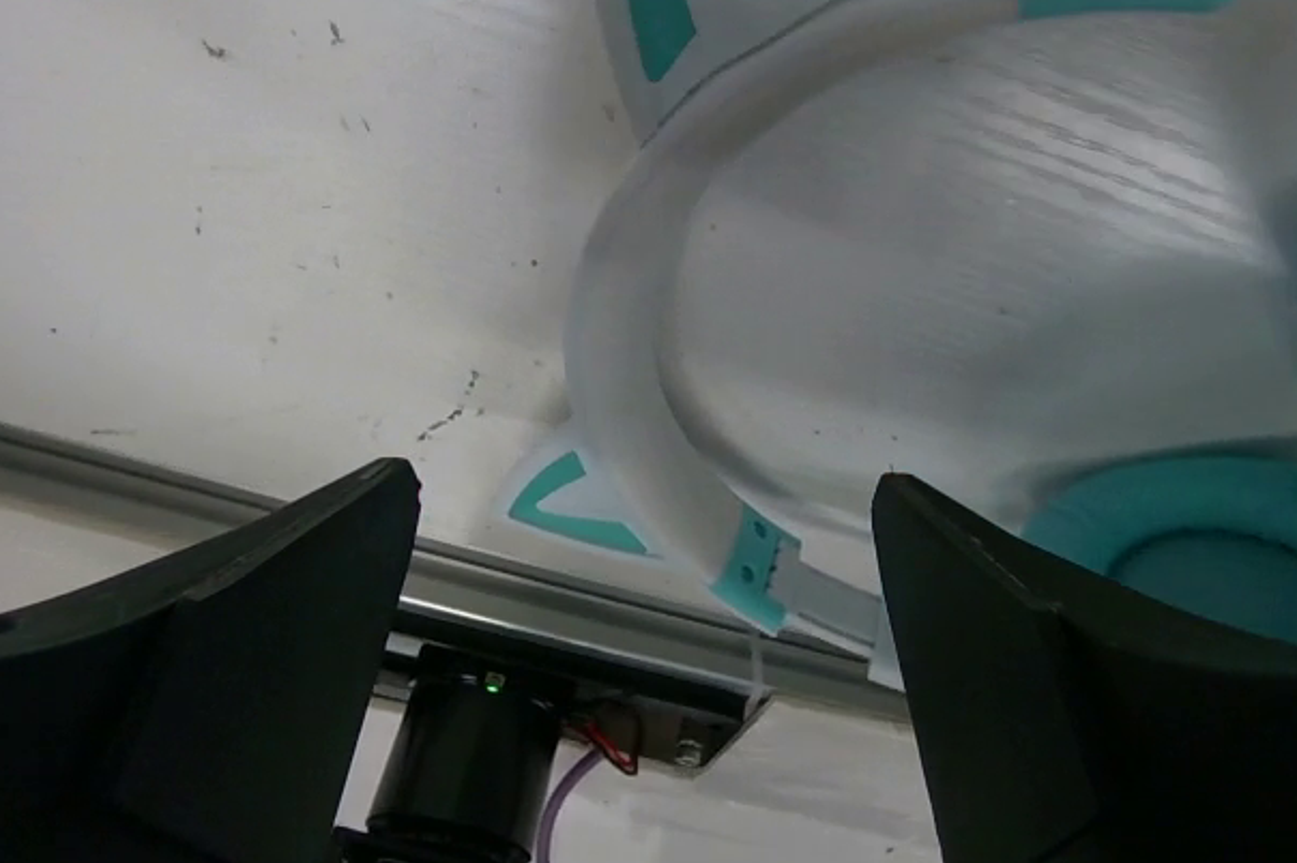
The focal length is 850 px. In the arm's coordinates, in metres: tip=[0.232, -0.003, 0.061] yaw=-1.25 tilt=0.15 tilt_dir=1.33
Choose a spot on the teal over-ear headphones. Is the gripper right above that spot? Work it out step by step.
Teal over-ear headphones: pixel (1248, 542)
Going straight down, the gripper lands at: (679, 295)
Gap right in the image ≈ 0.130 m
Gap up in the image ≈ -0.037 m
Image right, in the arm's axes = (cos(yaw), sin(yaw)) = (cos(-1.25), sin(-1.25)) = (0.315, -0.949)
Image up, in the arm's axes = (-sin(yaw), cos(yaw)) = (0.949, 0.315)
Move = gap right × image right + gap up × image up = 0.130 × (0.315, -0.949) + (-0.037) × (0.949, 0.315) = (0.006, -0.135) m
Target = tip + move = (0.232, -0.003) + (0.006, -0.135) = (0.238, -0.138) m
Length of the move = √(0.006² + (-0.135)²) = 0.135 m
Lined up (within 0.02 m)? 0.135 ≥ 0.02, so no
